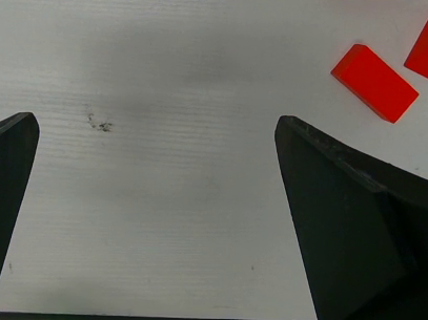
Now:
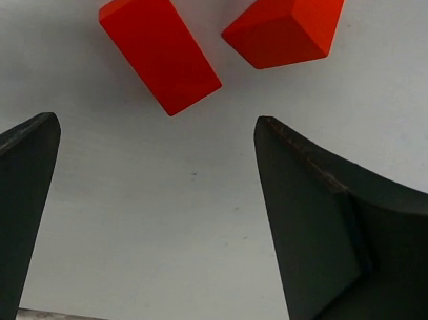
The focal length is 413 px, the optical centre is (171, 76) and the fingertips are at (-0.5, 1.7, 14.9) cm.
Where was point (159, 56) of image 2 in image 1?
[377, 86]
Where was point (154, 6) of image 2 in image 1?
[366, 58]
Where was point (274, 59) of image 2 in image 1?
out of view
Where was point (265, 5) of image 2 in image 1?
[426, 39]
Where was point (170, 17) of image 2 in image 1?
[377, 61]
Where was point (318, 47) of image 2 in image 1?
out of view
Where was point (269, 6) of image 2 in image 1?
out of view
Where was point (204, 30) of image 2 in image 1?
[396, 65]
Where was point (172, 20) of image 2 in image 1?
[379, 62]
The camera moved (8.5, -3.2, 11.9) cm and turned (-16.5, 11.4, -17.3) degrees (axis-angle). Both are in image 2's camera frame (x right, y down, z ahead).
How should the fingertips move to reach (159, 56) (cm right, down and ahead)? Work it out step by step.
Match in image 1: (377, 86)
Lens distortion: small
Corrected for the turn = (377, 86) rotated by (16.5, -11.4, 17.3) degrees = (291, 16)
Shift in x = 291 - 159 = 132 px
Pixels from centre = 291 - 171 = 120 px
Depth = (focal length * move right - pixels from centre * move ahead) / shift = (413 * 8.5 - 120 * 11.9) / 132 = (3510.5 - 1428) / 132 = 2082.5 / 132 = 15.8 cm
Right of the camera = (x - centre x) * depth / focal length = (159 - 171) * 15.8 / 413 = -0.5 cm
Down from the camera = (y - centre y) * depth / focal length = (56 - 76) * 15.8 / 413 = -0.8 cm
Offset = (right, down, depth) - fingertips = (-0.5, -0.8, 15.8) - (-0.5, 1.7, 14.9) = (0.0, -2.5, 0.9) cm
Between the fingers? no
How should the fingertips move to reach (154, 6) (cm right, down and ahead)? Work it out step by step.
Match in image 1: (366, 58)
Lens distortion: small
Corrected for the turn = (366, 58) rotated by (16.5, -11.4, 17.3) degrees = (293, -13)
Shift in x = 293 - 154 = 139 px
Pixels from centre = 293 - 171 = 122 px
Depth = (focal length * move right - pixels from centre * move ahead) / shift = (413 * 8.5 - 122 * 11.9) / 139 = (3510.5 - 1451.8) / 139 = 2058.7 / 139 = 14.8 cm
Right of the camera = (x - centre x) * depth / focal length = (154 - 171) * 14.8 / 413 = -0.6 cm
Down from the camera = (y - centre y) * depth / focal length = (6 - 76) * 14.8 / 413 = -2.5 cm
Offset = (right, down, depth) - fingertips = (-0.6, -2.5, 14.8) - (-0.5, 1.7, 14.9) = (-0.1, -4.2, -0.1) cm
Between the fingers? no
